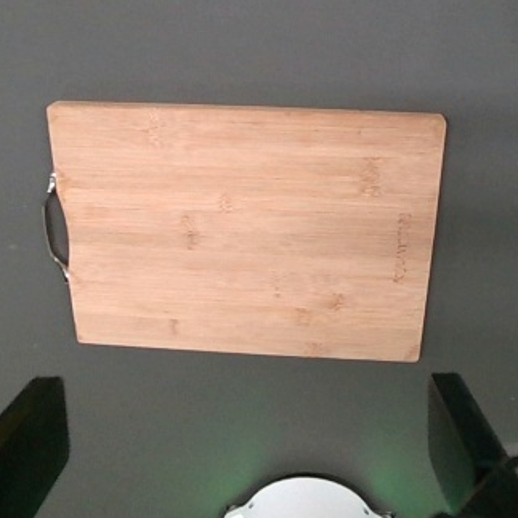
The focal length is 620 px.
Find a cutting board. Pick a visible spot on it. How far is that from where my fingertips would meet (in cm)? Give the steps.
Where the fingertips would meet: at (249, 415), depth ≈ 16.4 cm
Cutting board: at (257, 230), depth ≈ 54.7 cm
Forward = object depth − fingertip depth = 54.7 − 16.4 = 38.3 cm
Right of the fingertips ≈ -1.7 cm
Down from the fingertips ≈ -1.8 cm
Total distance = √(forward² + right² + down²) = √(38.3² + (-1.7)² + (-1.8)²) = 38.4 cm
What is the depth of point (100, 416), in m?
0.649
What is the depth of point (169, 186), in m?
0.538
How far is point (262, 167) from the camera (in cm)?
52.6
